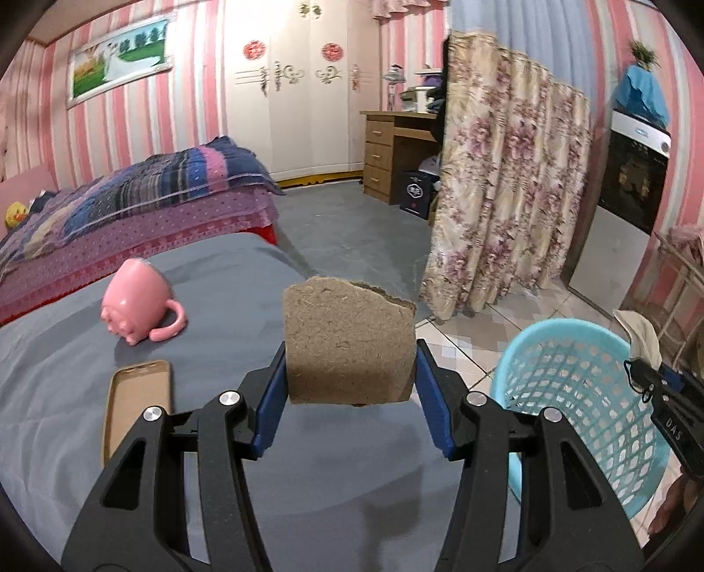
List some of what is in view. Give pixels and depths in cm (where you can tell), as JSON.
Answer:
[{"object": "tan phone case", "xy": [136, 405], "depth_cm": 16.2}, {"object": "wooden desk", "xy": [396, 150], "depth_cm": 183.4}, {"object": "floral curtain", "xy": [506, 189], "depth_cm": 69.8}, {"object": "white wardrobe", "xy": [299, 88], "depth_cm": 202.3}, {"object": "pink mug", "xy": [136, 304], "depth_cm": 21.0}, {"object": "light blue plastic basket", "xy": [572, 396]}]

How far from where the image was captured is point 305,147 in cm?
237.5

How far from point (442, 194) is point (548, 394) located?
61.4 cm

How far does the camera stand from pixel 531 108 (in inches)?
22.24

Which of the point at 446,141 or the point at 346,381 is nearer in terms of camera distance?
the point at 346,381

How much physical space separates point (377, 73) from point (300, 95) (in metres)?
0.89

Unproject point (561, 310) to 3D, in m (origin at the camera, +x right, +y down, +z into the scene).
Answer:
(1.004, 0.146, 1.014)

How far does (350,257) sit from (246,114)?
1.70 meters

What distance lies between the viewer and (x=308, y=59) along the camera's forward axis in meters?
1.89

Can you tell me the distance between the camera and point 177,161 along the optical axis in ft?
3.64

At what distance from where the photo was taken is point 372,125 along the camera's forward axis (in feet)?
6.35

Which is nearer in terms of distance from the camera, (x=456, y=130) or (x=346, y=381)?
(x=346, y=381)

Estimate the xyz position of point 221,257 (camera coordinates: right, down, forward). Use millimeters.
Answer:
(-187, -32, 358)

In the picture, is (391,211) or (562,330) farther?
(391,211)

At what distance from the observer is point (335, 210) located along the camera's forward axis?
1966 mm

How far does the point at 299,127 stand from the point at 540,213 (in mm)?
2184

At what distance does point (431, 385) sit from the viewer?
0.08m

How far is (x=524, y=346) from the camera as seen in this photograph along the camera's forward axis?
0.768 feet
